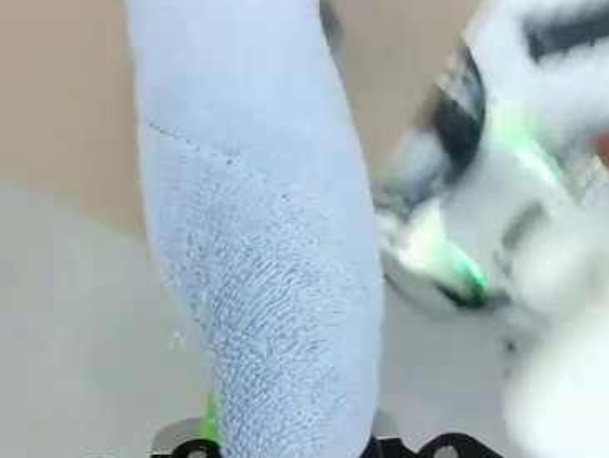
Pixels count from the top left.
Answer this for the image: the point at <17, 174> closer to the camera than the point at <153, 320>? Answer yes or no. Yes.
Quick one: how much further out is the point at <50, 80> than the point at <604, 382>? Measure in meters. Digits only. 0.12
Looking at this photo, would you say the point at <35, 207> is nearer to the camera than the point at <89, 402>? Answer yes or no. Yes.
Could you check if the point at <118, 265> is closer to the camera than 0.67 meters? Answer yes or no. No.
The point at <50, 80> is how far from the point at <153, 320>? Measure in meters. Digits only. 1.13
Say how far the point at <118, 265> is from the point at <35, 207>. Measure in meters. Digits only. 0.26
